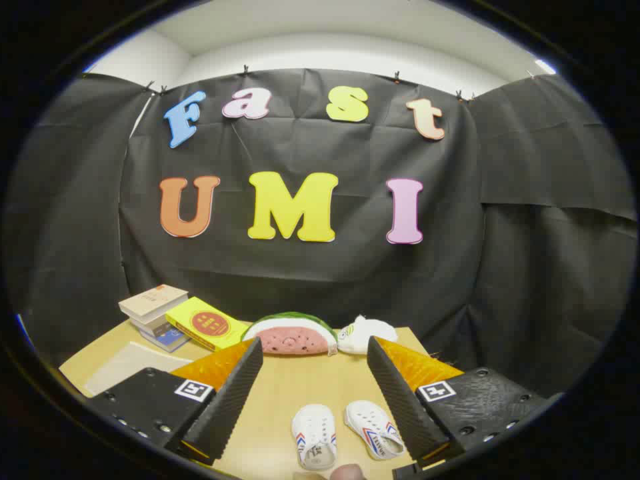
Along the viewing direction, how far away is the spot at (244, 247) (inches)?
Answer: 33.8
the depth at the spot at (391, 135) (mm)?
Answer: 836
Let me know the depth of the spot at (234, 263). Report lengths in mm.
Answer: 858
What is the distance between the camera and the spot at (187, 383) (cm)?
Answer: 6.5
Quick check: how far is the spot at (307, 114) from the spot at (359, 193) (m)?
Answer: 0.488
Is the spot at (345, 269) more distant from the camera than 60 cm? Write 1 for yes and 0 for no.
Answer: 1
